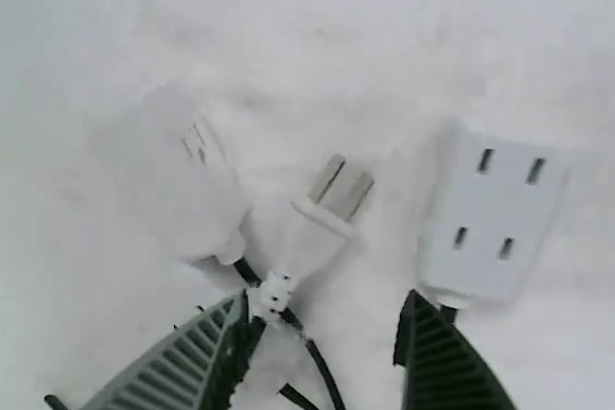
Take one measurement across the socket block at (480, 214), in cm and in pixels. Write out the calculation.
Actual size ≈ 3.0 cm
Opposite edges: (434, 197), (543, 238)
Apparent size = √((543 - 434)² + (238 - 197)²) = 116 px
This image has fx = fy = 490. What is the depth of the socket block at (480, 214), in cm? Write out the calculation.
Depth = focal length × actual size / apparent size = 490 × 3.0 / 116 = 12.7 cm
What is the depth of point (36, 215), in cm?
17.4
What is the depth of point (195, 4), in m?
0.139
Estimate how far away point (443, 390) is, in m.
0.094
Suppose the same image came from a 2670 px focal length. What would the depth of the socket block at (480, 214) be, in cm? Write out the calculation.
Depth = focal length × actual size / apparent size = 2670 × 3.0 / 116 = 69.1 cm
